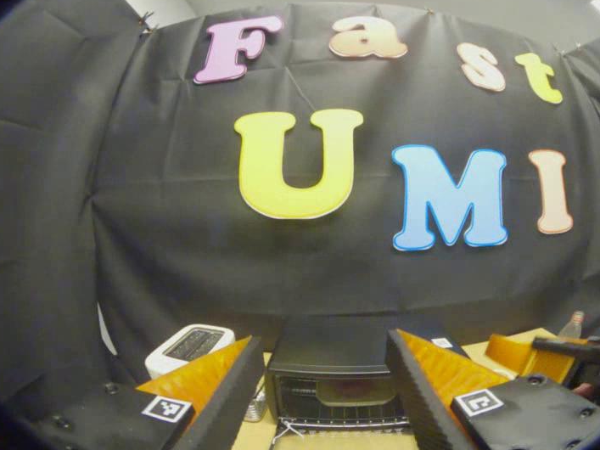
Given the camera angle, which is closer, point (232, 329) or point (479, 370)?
point (479, 370)

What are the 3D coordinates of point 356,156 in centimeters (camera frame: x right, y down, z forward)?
(14.4, -20.1, 67.2)

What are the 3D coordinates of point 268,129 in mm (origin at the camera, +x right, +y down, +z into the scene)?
(-88, -295, 696)

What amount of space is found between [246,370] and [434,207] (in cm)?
65.9

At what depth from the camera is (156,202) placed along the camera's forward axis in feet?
2.304

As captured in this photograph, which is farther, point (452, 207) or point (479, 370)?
point (452, 207)

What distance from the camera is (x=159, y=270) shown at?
0.714 metres

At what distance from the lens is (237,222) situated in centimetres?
68.8

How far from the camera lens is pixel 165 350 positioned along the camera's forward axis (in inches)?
17.28

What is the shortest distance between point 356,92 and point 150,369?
900 mm

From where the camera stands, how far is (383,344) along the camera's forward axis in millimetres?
431

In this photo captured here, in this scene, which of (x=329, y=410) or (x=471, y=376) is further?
(x=329, y=410)

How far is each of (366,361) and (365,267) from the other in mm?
320

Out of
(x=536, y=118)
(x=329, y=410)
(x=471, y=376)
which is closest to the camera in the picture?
(x=471, y=376)

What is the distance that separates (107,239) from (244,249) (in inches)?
18.45

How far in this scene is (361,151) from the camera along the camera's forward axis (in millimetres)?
673

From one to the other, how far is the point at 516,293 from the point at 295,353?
0.699m

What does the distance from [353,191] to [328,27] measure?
660 millimetres

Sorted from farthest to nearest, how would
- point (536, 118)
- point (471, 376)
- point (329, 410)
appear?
point (536, 118) → point (329, 410) → point (471, 376)

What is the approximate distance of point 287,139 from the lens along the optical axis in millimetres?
701

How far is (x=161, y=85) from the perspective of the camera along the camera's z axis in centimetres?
72.7

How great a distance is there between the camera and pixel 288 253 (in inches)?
26.76

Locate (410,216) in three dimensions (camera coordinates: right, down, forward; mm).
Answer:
(280, -25, 650)
